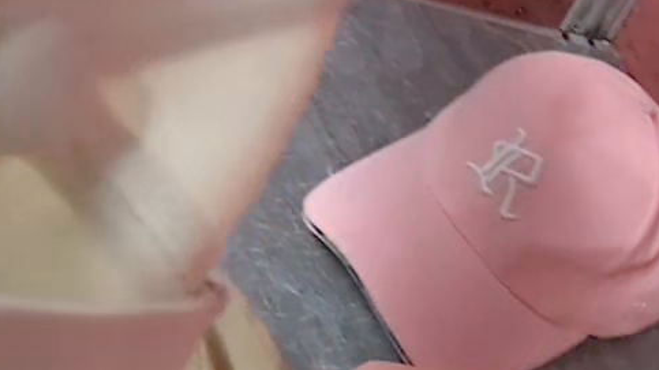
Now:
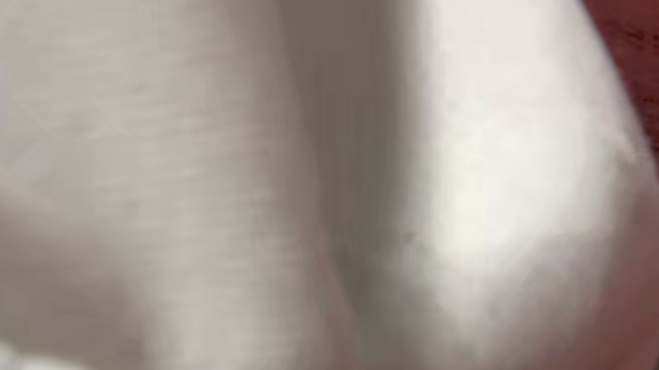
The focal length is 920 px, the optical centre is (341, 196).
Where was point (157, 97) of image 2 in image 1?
moved
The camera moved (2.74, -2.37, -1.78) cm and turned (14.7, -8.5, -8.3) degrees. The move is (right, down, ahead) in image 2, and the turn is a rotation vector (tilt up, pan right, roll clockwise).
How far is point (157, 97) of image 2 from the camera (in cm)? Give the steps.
Same point in image 1: it moved, so can't triangulate
Depth by eye ≈ 6.1 cm
